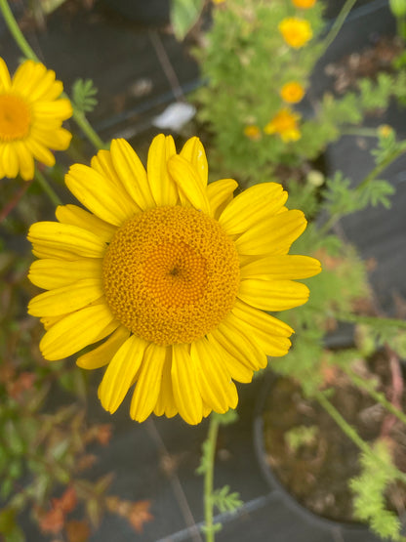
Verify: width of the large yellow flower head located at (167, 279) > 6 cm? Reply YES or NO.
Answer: NO.
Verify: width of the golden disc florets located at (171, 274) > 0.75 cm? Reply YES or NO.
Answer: YES.
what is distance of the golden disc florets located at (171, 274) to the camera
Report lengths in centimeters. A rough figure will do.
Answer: 9 cm.
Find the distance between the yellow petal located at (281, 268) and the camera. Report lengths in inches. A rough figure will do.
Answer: 4 in.
